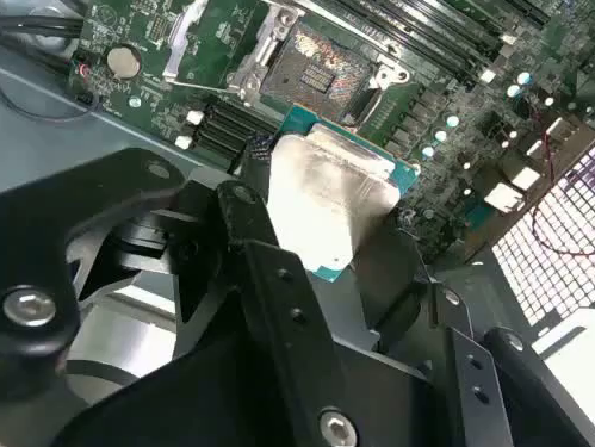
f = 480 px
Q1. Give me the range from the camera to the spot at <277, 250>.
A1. 91 mm.

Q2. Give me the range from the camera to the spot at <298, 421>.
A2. 62 mm.

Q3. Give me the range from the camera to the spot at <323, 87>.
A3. 308 mm.

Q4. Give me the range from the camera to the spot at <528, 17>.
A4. 277 mm.

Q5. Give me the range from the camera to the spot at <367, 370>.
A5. 85 mm.

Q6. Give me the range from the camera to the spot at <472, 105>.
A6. 314 mm.

